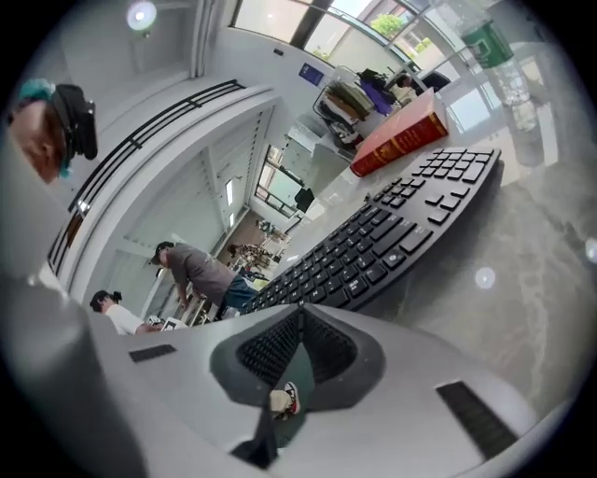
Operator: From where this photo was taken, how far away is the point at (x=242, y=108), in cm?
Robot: That's 181.3 centimetres.
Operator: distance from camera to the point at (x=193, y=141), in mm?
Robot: Around 1413 millimetres.
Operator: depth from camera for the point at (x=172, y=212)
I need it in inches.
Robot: Its depth is about 85.8 inches.
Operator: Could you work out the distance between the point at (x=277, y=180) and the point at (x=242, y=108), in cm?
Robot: It comes to 284.1 centimetres.
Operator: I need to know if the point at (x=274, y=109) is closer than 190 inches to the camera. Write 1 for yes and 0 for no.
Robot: 1
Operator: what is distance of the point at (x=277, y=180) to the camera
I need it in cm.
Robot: Looks like 463.7 centimetres.
